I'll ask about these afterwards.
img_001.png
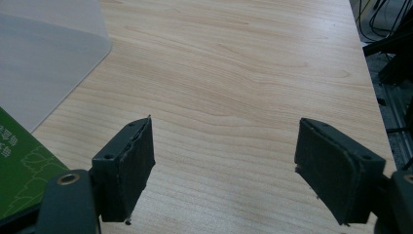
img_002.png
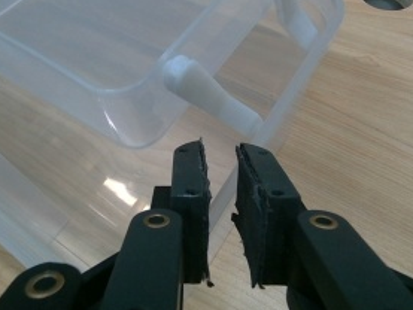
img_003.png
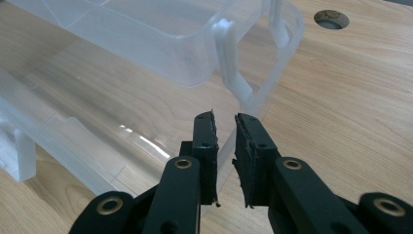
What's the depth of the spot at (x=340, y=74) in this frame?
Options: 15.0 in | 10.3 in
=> 10.3 in
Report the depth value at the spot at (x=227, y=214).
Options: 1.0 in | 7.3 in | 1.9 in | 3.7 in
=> 7.3 in
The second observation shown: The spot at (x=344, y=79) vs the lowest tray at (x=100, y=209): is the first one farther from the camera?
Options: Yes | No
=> Yes
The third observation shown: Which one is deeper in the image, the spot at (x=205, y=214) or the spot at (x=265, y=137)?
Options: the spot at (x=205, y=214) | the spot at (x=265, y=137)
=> the spot at (x=205, y=214)
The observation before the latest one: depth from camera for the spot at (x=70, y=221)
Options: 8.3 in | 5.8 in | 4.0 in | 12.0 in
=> 8.3 in
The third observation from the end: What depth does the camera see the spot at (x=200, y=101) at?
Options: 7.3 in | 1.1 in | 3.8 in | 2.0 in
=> 7.3 in
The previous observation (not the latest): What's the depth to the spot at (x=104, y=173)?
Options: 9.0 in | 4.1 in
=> 9.0 in
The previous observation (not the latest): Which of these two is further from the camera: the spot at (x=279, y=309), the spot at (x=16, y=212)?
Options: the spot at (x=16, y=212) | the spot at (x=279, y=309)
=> the spot at (x=16, y=212)
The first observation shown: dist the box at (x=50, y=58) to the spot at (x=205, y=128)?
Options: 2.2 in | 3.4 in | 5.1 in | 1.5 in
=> 5.1 in
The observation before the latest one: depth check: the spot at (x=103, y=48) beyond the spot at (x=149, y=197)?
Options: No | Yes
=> Yes
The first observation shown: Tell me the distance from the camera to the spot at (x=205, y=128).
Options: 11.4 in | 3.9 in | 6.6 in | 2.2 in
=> 6.6 in
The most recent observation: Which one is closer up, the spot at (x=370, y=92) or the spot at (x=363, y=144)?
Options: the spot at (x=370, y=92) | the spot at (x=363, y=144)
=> the spot at (x=363, y=144)
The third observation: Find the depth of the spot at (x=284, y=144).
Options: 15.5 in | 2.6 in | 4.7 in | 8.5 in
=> 8.5 in
